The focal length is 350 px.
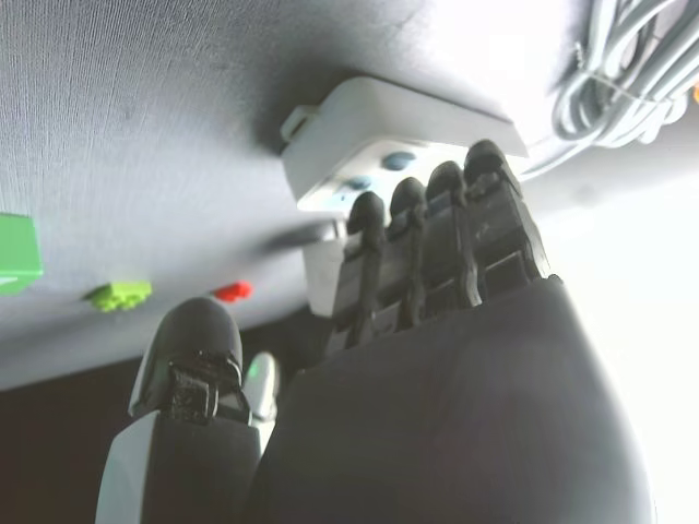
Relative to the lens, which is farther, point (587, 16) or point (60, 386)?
point (60, 386)

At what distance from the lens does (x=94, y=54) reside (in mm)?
97

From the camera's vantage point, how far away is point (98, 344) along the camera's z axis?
0.411 m

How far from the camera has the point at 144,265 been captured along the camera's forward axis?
9.77 inches

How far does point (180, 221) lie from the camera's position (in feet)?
0.676

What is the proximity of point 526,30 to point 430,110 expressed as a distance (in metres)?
0.051

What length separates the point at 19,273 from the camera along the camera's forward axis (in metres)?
0.138

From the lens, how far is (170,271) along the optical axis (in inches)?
10.97

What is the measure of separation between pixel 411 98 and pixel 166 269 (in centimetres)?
22.0

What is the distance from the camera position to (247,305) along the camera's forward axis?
51.8 centimetres

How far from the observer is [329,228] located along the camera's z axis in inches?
12.63

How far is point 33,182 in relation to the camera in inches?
5.20

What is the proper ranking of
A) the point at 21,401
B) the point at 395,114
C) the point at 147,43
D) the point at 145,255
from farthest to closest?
the point at 21,401 → the point at 145,255 → the point at 395,114 → the point at 147,43

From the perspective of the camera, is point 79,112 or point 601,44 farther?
point 601,44

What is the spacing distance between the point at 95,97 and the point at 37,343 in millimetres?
330

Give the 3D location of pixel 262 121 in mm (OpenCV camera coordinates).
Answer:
(-45, -64, 150)

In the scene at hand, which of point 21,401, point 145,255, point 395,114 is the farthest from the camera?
point 21,401

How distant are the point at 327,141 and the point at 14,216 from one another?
13.4 cm

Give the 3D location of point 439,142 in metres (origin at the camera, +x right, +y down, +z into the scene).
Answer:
(0.030, -0.057, 0.155)

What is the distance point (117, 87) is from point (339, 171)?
7.8cm

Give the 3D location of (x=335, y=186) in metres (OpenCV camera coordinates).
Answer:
(-0.015, -0.038, 0.155)

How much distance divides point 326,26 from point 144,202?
0.122 metres

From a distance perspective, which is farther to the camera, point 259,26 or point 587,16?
point 587,16
